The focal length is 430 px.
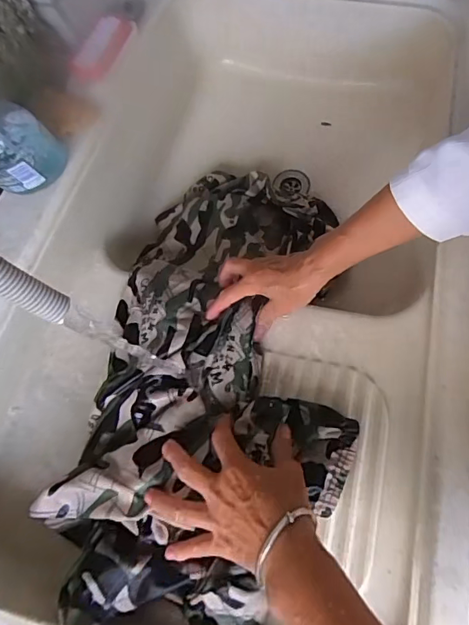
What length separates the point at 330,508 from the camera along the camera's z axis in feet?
1.458

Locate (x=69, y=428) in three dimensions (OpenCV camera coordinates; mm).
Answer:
(-171, 112, 573)

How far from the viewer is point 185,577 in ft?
1.520

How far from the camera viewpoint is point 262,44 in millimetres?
688

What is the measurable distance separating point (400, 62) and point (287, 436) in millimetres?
576

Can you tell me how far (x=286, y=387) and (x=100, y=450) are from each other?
0.651 feet

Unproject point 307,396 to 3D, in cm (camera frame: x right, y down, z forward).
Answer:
(8.0, 7.9, 48.1)

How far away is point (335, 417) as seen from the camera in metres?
0.454

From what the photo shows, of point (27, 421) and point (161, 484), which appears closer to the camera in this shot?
point (161, 484)

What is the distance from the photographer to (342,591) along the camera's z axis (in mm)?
342

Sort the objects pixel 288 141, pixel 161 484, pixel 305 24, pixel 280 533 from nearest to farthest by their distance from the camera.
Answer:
pixel 280 533, pixel 161 484, pixel 305 24, pixel 288 141

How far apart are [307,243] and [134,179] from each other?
29.5 centimetres

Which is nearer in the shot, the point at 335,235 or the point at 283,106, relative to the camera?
the point at 335,235

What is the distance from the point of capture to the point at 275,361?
19.87 inches

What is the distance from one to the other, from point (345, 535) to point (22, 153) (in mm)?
511

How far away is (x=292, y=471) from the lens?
42.5 centimetres

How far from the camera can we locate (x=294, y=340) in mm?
505

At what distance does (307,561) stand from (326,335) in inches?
7.97

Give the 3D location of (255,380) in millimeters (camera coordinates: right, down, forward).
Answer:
(28, 63, 500)

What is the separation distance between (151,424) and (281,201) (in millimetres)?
354

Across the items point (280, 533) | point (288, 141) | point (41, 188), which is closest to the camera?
point (280, 533)

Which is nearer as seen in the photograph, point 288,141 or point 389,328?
point 389,328

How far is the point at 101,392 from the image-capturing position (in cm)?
54.1
